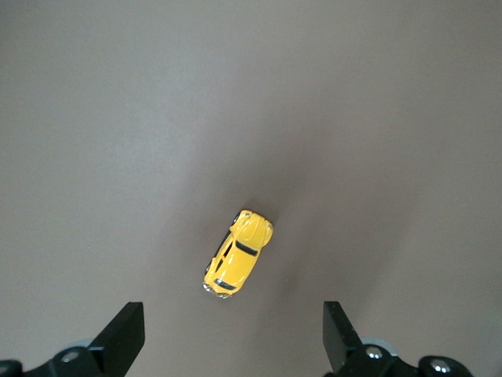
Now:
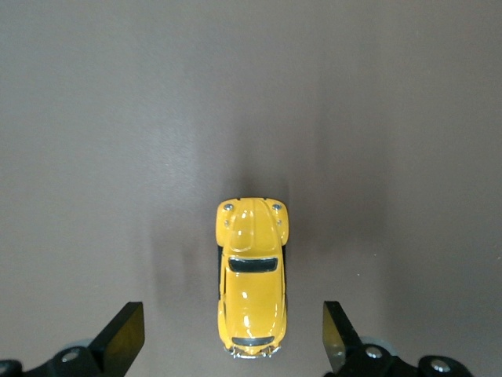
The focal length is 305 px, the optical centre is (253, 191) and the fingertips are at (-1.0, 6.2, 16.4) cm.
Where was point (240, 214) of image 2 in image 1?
[251, 220]
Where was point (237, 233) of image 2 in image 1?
[245, 229]
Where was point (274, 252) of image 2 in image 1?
[258, 248]
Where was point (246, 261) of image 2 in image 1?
[243, 245]
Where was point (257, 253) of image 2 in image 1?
[250, 244]
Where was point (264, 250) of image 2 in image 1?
[254, 245]
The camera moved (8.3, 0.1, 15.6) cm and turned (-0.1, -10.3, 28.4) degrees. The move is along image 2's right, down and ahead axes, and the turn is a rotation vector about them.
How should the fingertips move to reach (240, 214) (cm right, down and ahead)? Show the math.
In image 1: (251, 220)
Lens distortion: small
Corrected for the turn = (251, 220) rotated by (0.1, 10.3, -28.4) degrees = (318, 204)
Shift in x = 318 - 240 = 78 px
Pixels from centre = 318 - 253 = 65 px
Depth = (focal length * move right - pixels from centre * move ahead) / shift = (305 * 8.3 - 65 * 15.6) / 78 = (2531.5 - 1014) / 78 = 1517.5 / 78 = 19.5 cm
Right of the camera = (x - centre x) * depth / focal length = (240 - 253) * 19.5 / 305 = -0.8 cm
Down from the camera = (y - centre y) * depth / focal length = (214 - 191) * 19.5 / 305 = 1.5 cm
Offset = (right, down, depth) - fingertips = (-0.8, 1.5, 19.5) - (-1.0, 6.2, 16.4) = (0.2, -4.7, 3.1) cm
If I closed now, would that point be between the fingertips? no
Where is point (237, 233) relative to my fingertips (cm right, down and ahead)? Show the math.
In image 1: (245, 229)
Lens distortion: small
Corrected for the turn = (245, 229) rotated by (0.1, 10.3, -28.4) degrees = (317, 215)
Shift in x = 317 - 237 = 80 px
Pixels from centre = 317 - 253 = 64 px
Depth = (focal length * move right - pixels from centre * move ahead) / shift = (305 * 8.3 - 64 * 15.6) / 80 = (2531.5 - 998.4) / 80 = 1533.1 / 80 = 19.2 cm
Right of the camera = (x - centre x) * depth / focal length = (237 - 253) * 19.2 / 305 = -1.0 cm
Down from the camera = (y - centre y) * depth / focal length = (233 - 191) * 19.2 / 305 = 2.6 cm
Offset = (right, down, depth) - fingertips = (-1.0, 2.6, 19.2) - (-1.0, 6.2, 16.4) = (0.0, -3.6, 2.8) cm
If I closed now, would that point be between the fingertips? no
